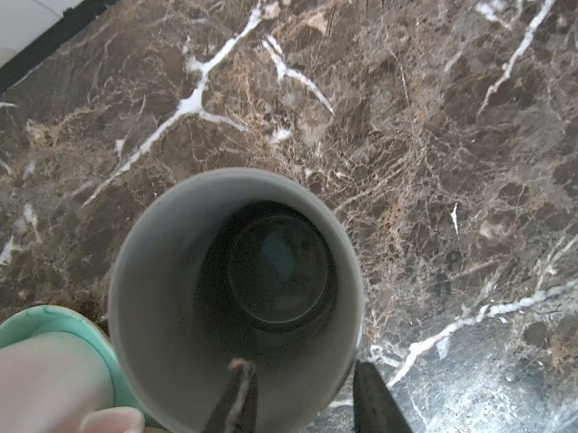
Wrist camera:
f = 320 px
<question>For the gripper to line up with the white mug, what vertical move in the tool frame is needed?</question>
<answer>58 mm down</answer>
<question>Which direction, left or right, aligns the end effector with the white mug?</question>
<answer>left</answer>
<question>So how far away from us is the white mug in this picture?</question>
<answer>142 mm</answer>
